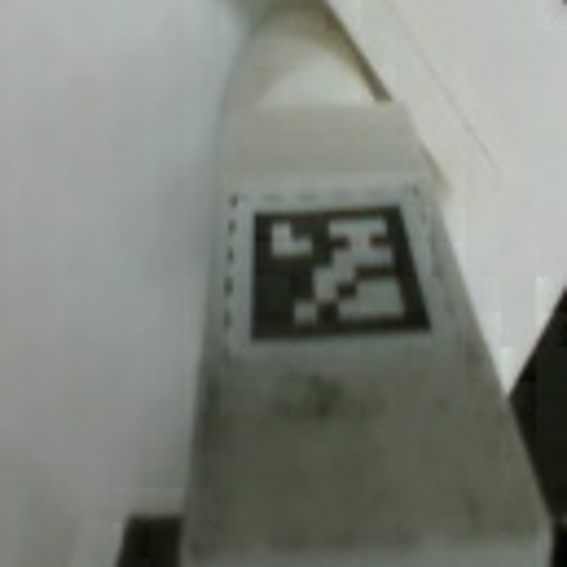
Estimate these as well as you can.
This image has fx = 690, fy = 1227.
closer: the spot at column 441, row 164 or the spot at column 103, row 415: the spot at column 441, row 164
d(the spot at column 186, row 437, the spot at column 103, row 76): 51 mm
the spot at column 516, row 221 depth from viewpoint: 131 mm
